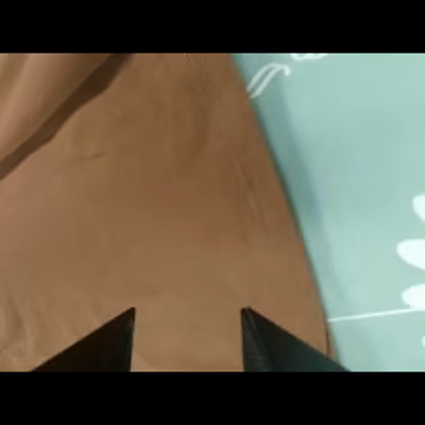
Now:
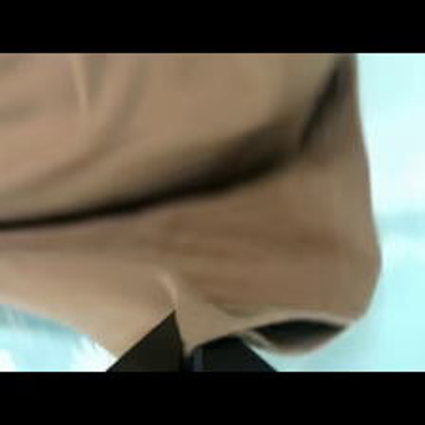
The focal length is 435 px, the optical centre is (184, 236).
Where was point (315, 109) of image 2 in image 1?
out of view
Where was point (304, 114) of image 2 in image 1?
out of view
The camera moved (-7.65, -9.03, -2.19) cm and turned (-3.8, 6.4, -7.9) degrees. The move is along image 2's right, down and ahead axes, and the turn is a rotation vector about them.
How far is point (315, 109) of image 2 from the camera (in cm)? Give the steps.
Match in image 1: out of view, so can't triangulate
Depth by eye ≈ 21.8 cm
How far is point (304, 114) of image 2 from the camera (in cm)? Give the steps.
Match in image 1: out of view, so can't triangulate
Depth by eye ≈ 22.3 cm
